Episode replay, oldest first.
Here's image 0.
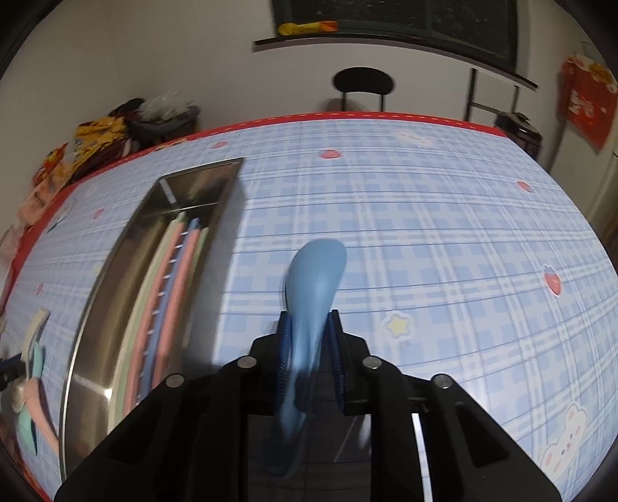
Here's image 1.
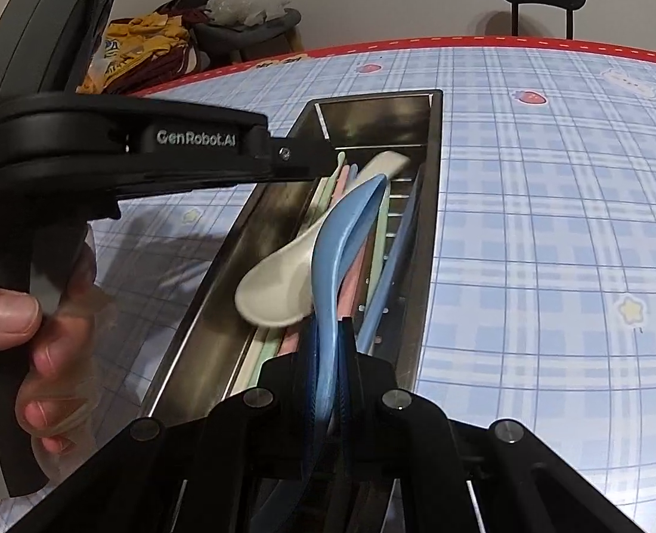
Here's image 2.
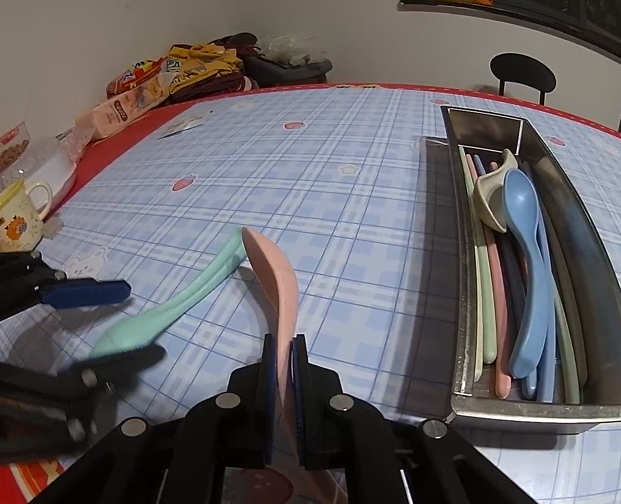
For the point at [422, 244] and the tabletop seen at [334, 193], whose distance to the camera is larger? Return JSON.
{"value": "tabletop seen at [334, 193]"}

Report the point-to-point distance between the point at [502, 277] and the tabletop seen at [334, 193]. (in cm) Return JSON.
{"value_cm": 14.3}

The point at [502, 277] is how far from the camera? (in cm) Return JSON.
{"value_cm": 15.1}

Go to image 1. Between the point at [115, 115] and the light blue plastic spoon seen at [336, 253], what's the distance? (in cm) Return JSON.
{"value_cm": 9.4}

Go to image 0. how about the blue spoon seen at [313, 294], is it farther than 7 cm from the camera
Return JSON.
{"value": true}

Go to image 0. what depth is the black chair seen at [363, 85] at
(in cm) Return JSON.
{"value_cm": 72.6}

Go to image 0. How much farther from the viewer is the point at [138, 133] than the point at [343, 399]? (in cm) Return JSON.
{"value_cm": 61.0}

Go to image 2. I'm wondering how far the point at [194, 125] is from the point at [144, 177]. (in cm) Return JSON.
{"value_cm": 16.3}

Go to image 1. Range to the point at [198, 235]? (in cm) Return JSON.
{"value_cm": 24.4}

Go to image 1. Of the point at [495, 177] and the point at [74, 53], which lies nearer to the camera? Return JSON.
{"value": "point at [74, 53]"}

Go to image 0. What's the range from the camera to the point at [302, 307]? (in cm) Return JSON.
{"value_cm": 12.1}

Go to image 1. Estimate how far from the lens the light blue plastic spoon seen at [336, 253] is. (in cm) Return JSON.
{"value_cm": 14.2}

